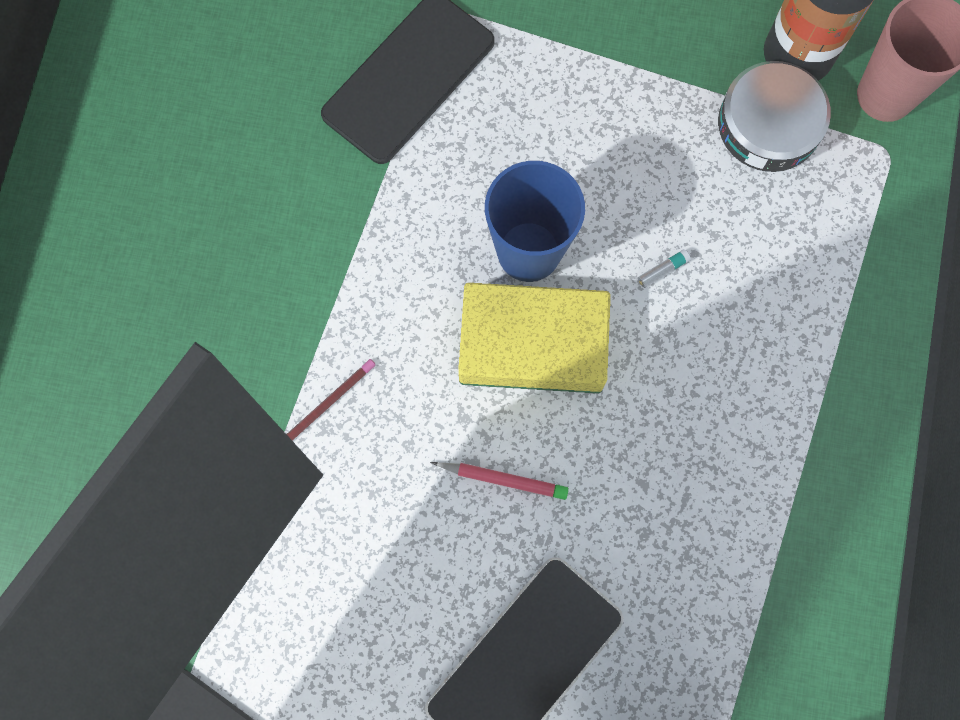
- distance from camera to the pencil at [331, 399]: 93.2 cm
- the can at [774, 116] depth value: 95.6 cm
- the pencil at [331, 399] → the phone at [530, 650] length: 24.3 cm
